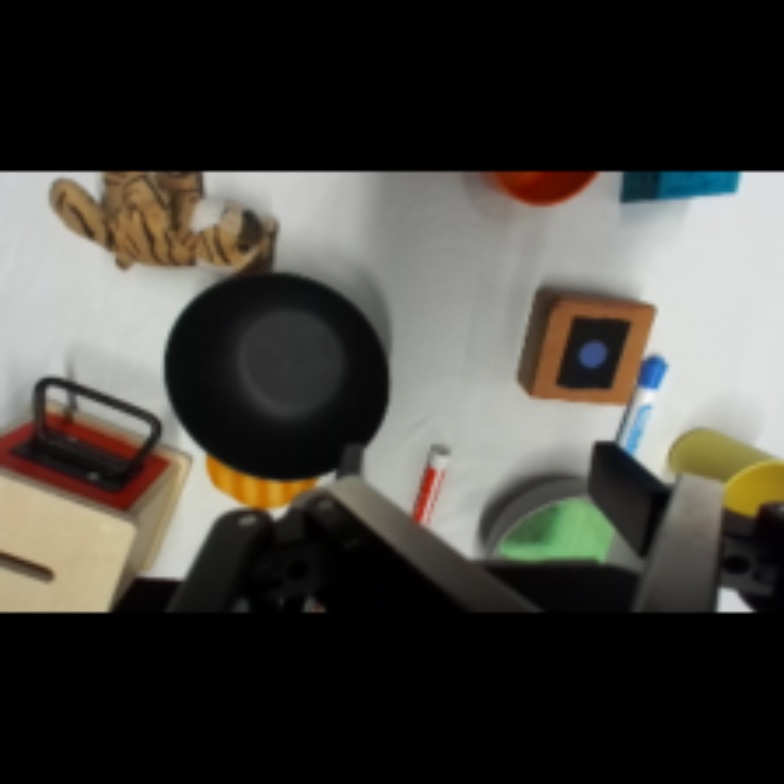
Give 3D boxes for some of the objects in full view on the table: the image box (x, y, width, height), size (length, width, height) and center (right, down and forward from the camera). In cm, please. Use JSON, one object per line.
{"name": "tiger plush toy", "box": [49, 172, 231, 101], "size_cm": [13.1, 6.8, 7.1], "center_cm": [-15.8, -12.8, 31.8]}
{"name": "brown wooden box", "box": [518, 290, 140, 116], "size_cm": [9.6, 9.0, 4.2], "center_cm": [16.3, -4.0, 37.0]}
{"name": "red marker", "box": [413, 448, 39, 77], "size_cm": [8.1, 2.2, 1.8], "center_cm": [3.9, 9.5, 43.0]}

